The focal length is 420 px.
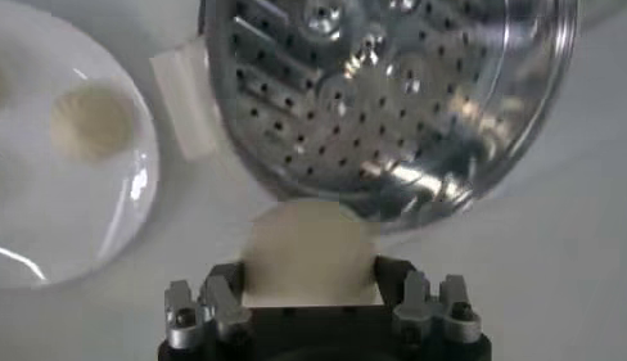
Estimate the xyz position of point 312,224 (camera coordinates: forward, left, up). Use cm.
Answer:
(24.1, 0.1, -2.5)

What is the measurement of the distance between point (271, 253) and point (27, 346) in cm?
48.9

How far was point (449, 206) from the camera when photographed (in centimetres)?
37.3

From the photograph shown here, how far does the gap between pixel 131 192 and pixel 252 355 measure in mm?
402

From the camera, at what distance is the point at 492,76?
0.41m

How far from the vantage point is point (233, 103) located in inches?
14.23

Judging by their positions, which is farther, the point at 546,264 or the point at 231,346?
the point at 546,264

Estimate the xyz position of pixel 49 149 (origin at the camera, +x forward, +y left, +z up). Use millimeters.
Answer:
(464, 297, 35)

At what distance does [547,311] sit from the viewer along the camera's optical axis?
0.73 meters

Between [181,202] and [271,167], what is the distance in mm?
195

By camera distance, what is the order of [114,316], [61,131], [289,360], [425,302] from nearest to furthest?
[289,360] → [425,302] → [61,131] → [114,316]

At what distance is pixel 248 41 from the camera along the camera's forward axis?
35.0 centimetres

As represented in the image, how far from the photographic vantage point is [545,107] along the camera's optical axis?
365 mm

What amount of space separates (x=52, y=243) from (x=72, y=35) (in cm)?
24.3

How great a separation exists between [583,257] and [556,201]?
4.94 inches

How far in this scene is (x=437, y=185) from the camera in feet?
1.28

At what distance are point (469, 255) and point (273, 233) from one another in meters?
0.51

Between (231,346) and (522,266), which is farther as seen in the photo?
(522,266)

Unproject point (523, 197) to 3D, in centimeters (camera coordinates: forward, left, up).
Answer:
(65.7, -32.2, -2.6)

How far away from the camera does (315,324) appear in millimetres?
157

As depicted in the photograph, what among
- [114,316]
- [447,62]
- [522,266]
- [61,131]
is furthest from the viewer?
[522,266]

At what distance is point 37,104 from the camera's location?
446mm

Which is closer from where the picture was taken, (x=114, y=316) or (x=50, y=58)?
(x=50, y=58)
